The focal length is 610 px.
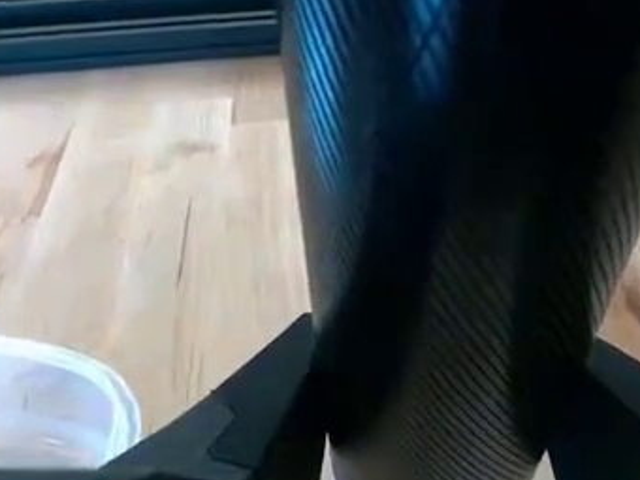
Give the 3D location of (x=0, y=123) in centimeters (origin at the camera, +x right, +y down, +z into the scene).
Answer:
(-17.6, -6.5, 35.2)

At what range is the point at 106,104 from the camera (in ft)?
1.174

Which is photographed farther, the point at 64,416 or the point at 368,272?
the point at 64,416

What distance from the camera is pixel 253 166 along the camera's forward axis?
0.313 metres

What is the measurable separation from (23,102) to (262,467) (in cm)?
35.8

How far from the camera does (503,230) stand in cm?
5.6

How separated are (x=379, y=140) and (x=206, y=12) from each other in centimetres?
38.4

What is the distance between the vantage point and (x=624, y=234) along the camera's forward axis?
61 millimetres

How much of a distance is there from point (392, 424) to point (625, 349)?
182 mm

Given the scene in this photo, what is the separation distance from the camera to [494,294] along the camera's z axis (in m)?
0.061

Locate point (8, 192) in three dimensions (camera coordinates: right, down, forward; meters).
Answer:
(-0.152, -0.023, 0.312)

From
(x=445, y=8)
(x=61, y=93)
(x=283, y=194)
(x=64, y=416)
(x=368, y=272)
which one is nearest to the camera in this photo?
(x=445, y=8)

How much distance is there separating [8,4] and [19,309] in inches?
9.59

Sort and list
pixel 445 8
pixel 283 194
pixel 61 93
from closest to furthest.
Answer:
pixel 445 8 < pixel 283 194 < pixel 61 93

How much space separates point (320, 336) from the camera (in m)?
0.082

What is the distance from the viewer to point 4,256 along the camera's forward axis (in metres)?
0.281

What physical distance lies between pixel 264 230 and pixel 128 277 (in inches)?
2.42

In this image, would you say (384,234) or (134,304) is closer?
(384,234)

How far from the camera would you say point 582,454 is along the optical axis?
0.081m

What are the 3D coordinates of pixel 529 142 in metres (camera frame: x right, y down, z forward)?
(0.018, -0.008, 0.050)

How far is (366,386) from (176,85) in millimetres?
324

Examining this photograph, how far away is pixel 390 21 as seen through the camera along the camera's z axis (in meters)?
0.047

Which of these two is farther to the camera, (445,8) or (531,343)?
(531,343)
